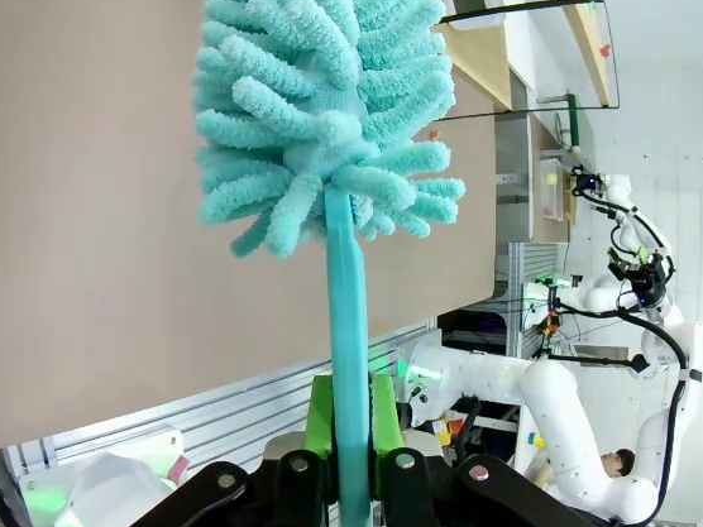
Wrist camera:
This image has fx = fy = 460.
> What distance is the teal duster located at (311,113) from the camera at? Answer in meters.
Close to 0.120 m.
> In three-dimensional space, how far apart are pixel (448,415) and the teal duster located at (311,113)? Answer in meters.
My estimate is 1.183 m.
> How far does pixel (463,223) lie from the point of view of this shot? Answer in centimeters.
Approximately 101.9 cm.
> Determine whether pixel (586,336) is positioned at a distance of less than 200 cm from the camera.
No.
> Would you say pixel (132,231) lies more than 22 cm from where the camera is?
Yes.
